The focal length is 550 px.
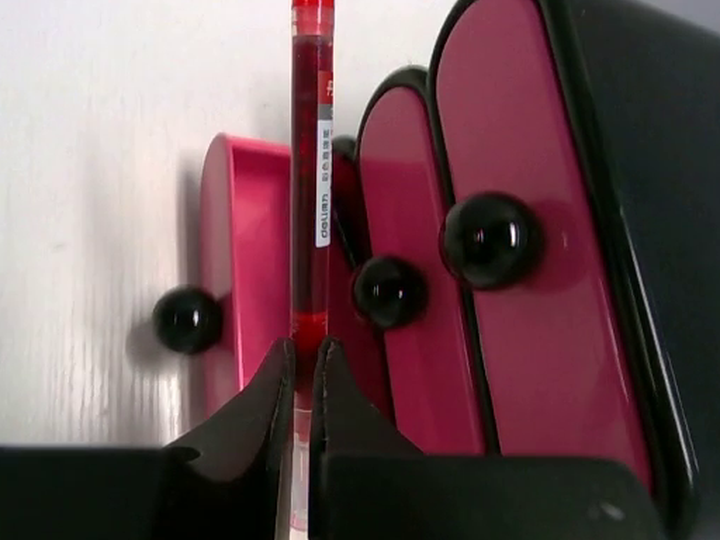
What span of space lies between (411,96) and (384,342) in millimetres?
104

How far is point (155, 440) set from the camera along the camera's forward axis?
0.243 metres

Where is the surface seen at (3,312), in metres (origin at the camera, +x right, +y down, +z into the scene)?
(-0.154, 0.018, 0.229)

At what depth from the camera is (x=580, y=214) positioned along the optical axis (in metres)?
0.158

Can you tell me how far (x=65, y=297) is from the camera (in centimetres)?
24.3

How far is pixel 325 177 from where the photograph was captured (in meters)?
0.135

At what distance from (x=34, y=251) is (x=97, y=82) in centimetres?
9.9

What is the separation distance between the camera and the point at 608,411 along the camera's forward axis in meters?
0.148

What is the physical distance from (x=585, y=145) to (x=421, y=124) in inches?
3.14

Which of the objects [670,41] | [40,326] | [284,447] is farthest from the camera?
[40,326]

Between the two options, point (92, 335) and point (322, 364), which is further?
point (92, 335)

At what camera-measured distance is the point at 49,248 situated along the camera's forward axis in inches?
9.71

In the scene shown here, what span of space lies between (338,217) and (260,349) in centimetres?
7.8

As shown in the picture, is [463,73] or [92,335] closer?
[463,73]

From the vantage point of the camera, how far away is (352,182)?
0.916 ft

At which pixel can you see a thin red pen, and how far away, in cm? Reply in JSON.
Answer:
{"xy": [310, 159], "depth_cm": 13.2}

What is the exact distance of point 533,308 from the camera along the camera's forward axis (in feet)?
0.560

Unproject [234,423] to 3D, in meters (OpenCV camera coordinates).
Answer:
(-0.020, 0.025, 0.087)
